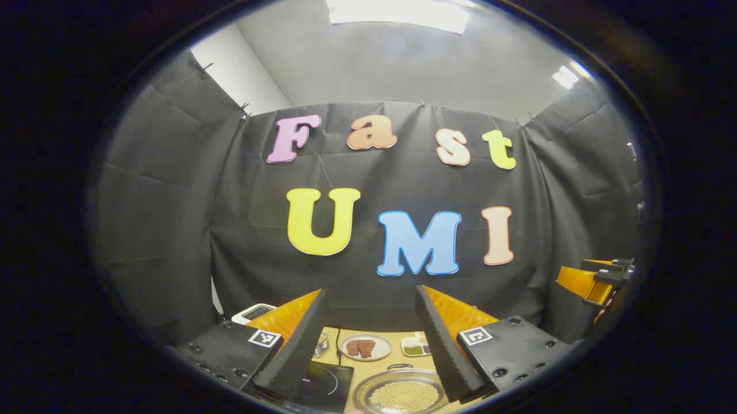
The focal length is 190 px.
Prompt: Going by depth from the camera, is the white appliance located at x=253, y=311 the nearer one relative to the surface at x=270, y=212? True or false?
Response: True

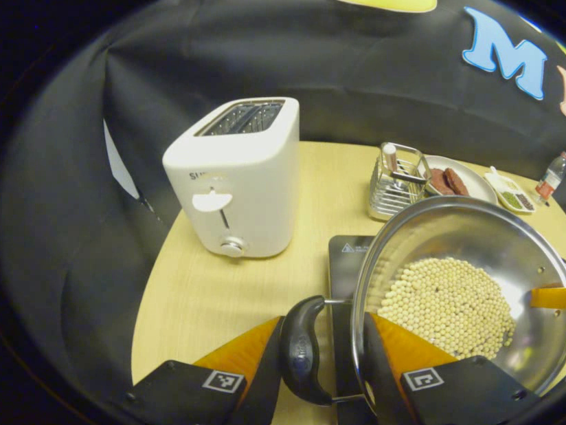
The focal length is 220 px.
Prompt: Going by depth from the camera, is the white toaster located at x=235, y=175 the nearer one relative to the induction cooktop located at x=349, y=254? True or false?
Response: True

